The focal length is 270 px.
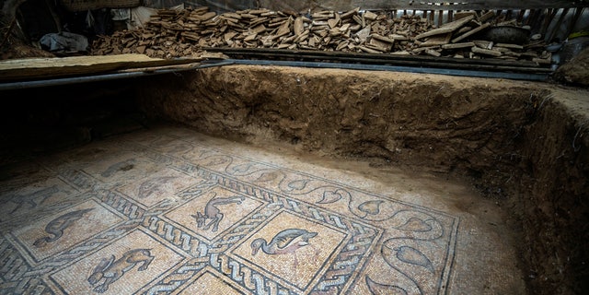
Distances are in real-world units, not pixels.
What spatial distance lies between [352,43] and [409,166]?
76.9 inches

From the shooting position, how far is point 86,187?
271 cm

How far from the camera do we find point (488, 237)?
1.92 meters

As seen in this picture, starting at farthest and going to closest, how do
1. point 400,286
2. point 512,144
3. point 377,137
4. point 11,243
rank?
1. point 377,137
2. point 512,144
3. point 11,243
4. point 400,286

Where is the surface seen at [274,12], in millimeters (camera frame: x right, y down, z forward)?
(-373, -2541, 5035)

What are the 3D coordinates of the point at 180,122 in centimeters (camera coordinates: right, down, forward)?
(-192, -43, 450)

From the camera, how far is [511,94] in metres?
2.26

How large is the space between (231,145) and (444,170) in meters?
2.62

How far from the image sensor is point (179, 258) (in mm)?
1806

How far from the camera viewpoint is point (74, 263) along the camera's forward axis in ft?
5.86

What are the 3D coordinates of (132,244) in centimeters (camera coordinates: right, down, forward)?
(-117, 70, 194)

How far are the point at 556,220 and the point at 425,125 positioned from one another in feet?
4.60

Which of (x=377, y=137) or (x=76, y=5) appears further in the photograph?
(x=76, y=5)

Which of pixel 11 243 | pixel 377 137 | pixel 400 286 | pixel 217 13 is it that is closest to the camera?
pixel 400 286

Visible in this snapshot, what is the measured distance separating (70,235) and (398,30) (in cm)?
441

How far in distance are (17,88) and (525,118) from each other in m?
4.13

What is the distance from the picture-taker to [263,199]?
2439mm

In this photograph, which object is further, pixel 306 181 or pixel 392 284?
pixel 306 181

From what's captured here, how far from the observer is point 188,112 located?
4.32m

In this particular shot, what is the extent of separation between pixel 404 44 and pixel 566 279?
3.15 metres

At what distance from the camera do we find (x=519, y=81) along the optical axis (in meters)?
2.40

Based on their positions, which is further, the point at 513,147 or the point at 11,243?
the point at 513,147

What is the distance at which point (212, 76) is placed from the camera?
3.77 m
